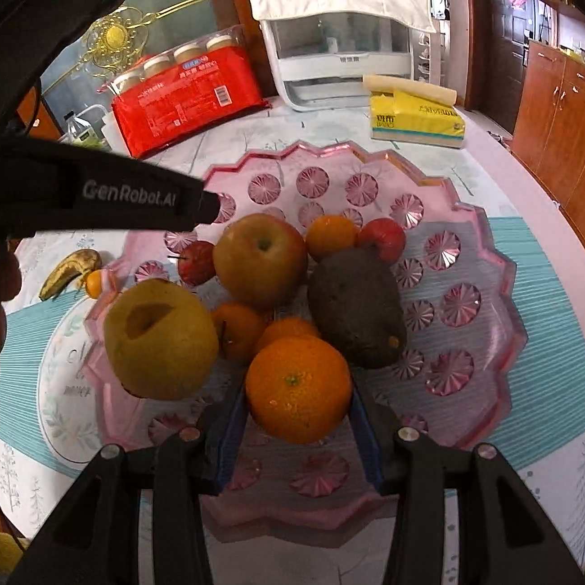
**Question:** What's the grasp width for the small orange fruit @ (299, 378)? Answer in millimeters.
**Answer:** 42 millimeters

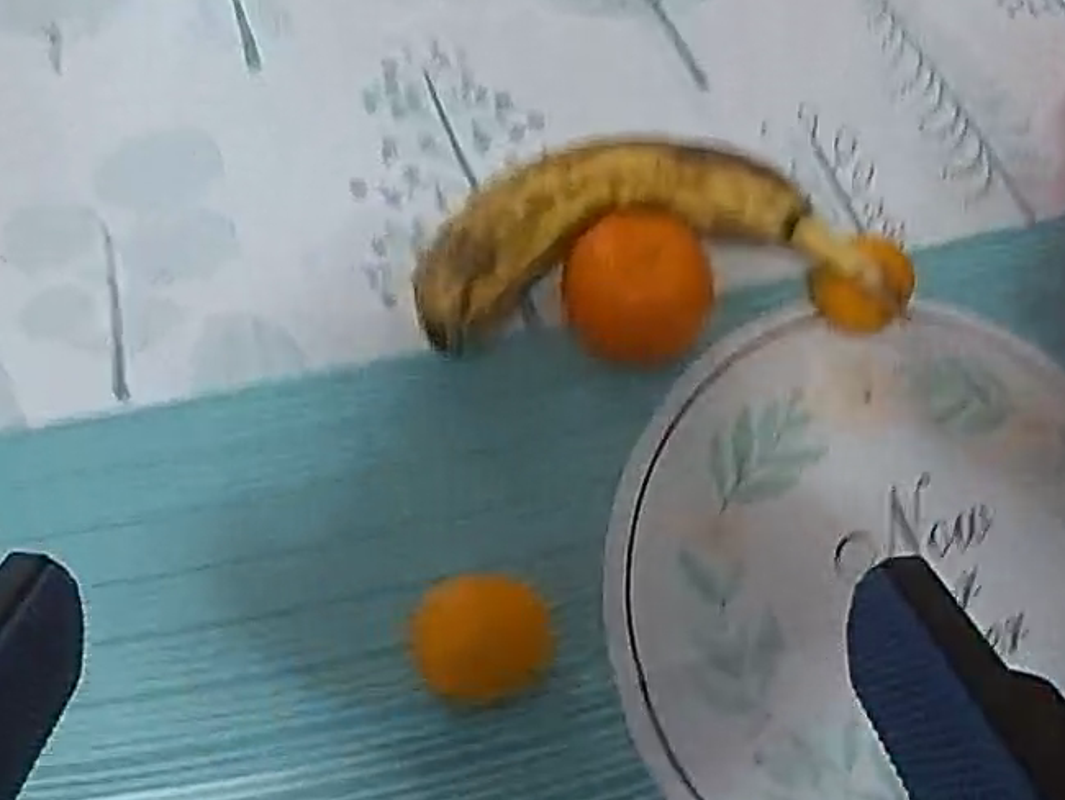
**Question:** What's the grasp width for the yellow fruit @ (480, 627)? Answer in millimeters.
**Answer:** 35 millimeters

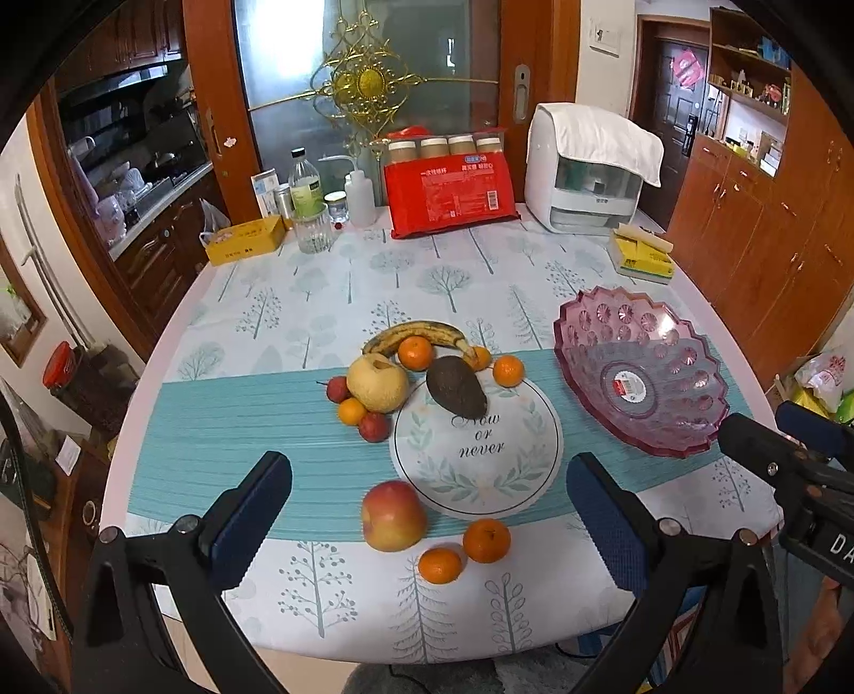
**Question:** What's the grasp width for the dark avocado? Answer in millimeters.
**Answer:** 53 millimeters

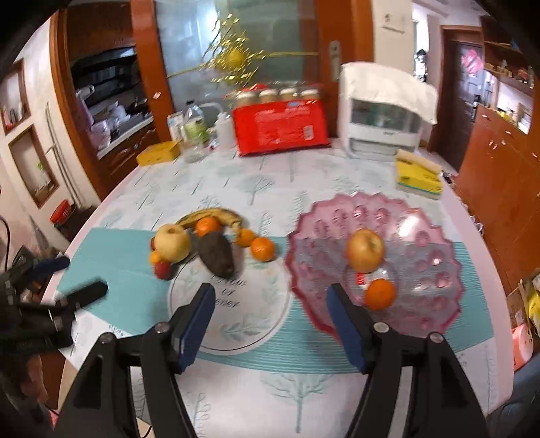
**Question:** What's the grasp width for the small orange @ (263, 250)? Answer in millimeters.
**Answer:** 37 millimeters

